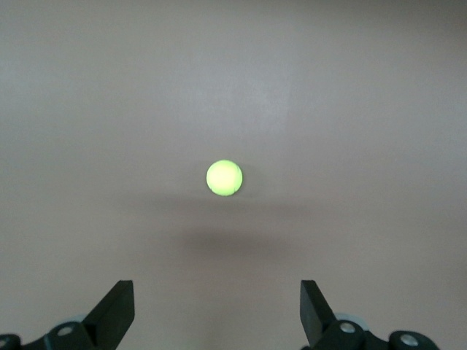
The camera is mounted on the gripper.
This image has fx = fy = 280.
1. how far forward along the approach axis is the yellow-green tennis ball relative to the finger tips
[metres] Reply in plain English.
Looking down the gripper's axis, the fingertips are behind the yellow-green tennis ball by 0.347 m.
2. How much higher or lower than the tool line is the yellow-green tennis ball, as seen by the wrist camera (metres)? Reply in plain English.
Viewed through the wrist-mounted camera, the yellow-green tennis ball is displaced vertically from the gripper's boresight by 0.034 m up.
